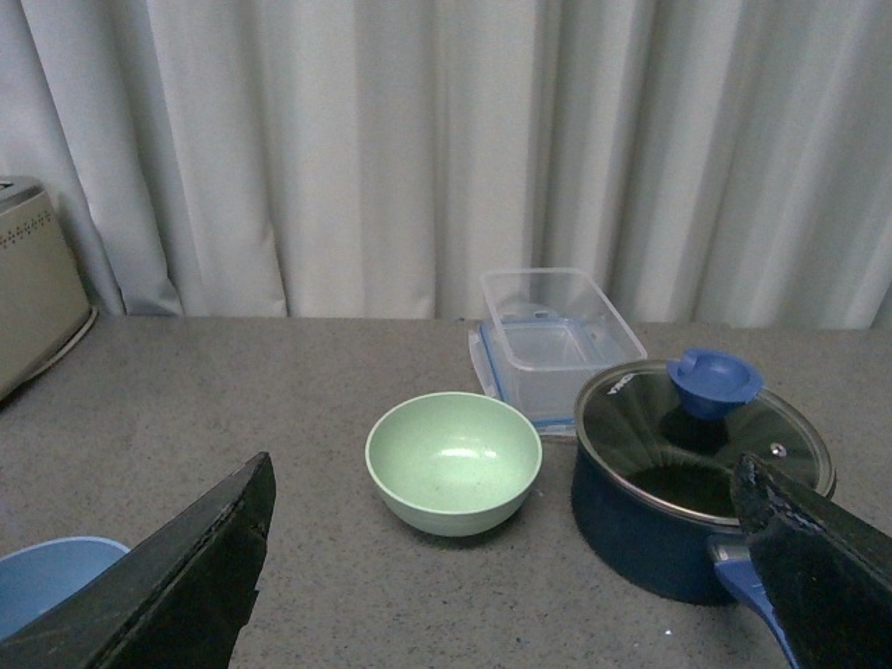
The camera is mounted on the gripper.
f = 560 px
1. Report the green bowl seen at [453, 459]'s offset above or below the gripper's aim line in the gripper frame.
down 25.5 centimeters
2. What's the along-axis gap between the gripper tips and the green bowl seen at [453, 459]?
28.5 centimeters
